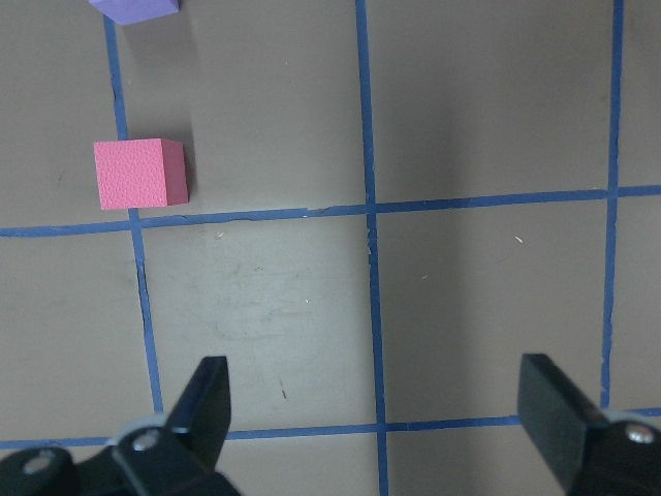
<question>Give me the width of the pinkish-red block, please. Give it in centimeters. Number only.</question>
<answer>8</answer>
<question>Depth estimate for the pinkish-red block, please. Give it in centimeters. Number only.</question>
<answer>42</answer>
